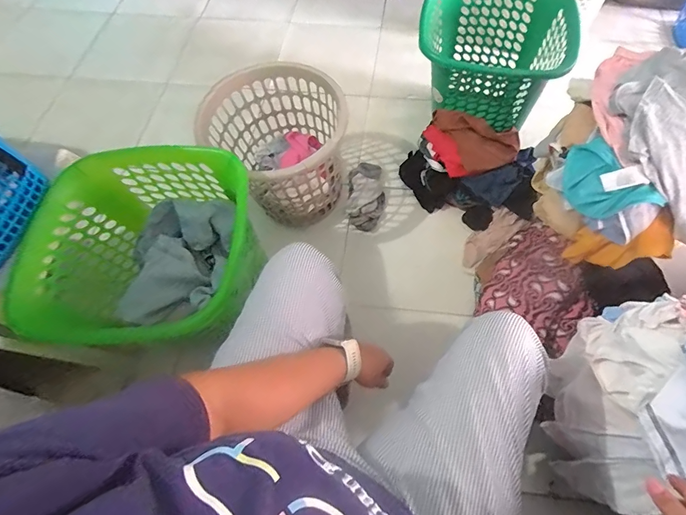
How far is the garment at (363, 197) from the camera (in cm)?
124.2
